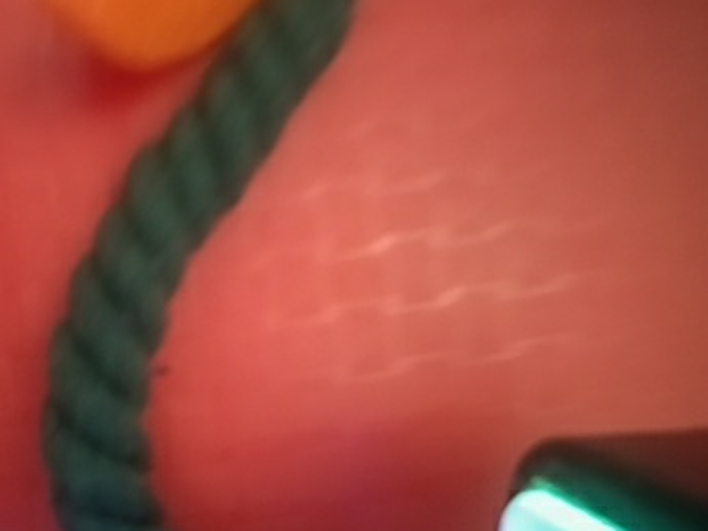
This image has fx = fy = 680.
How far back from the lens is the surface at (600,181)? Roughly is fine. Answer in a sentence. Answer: The surface at (600,181) has a depth from the camera of 10 cm.
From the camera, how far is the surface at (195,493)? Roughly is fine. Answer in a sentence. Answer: The camera is separated from the surface at (195,493) by 8 cm.
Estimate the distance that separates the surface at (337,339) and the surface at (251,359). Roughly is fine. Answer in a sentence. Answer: Going straight from the surface at (337,339) to the surface at (251,359) covers 1 cm.
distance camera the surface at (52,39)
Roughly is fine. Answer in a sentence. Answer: The surface at (52,39) lies at roughly 8 cm from the camera.
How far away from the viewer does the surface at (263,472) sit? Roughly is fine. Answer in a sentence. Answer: Seen from the camera, the surface at (263,472) lies at a depth of 8 cm.
